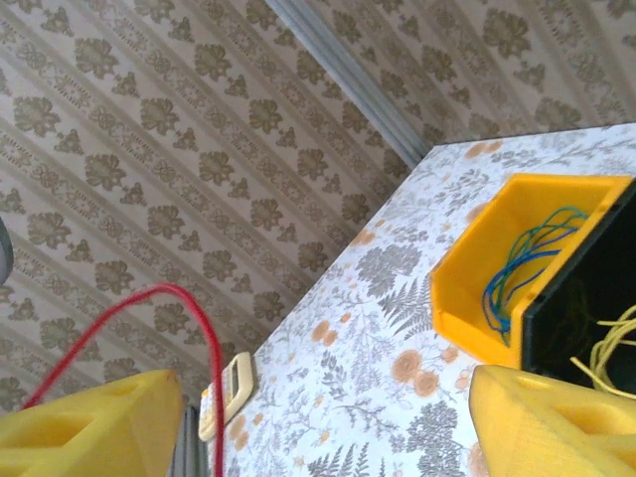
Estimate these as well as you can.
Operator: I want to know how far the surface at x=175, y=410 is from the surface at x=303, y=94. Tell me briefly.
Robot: The distance is about 30.3 inches.
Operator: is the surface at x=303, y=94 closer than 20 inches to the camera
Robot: no
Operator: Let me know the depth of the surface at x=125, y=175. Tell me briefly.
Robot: Looks like 27.9 inches.
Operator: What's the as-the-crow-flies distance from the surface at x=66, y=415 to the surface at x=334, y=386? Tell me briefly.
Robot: Somewhere around 18.7 inches.
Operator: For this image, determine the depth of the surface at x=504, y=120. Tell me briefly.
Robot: Somewhere near 23.6 inches.
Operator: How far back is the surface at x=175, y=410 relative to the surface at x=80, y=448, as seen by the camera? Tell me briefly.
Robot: That's about 1.2 inches.
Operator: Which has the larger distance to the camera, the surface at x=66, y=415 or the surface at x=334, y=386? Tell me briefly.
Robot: That would be the surface at x=334, y=386.
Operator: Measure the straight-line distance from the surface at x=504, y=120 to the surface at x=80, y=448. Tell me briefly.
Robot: It's about 26.1 inches.
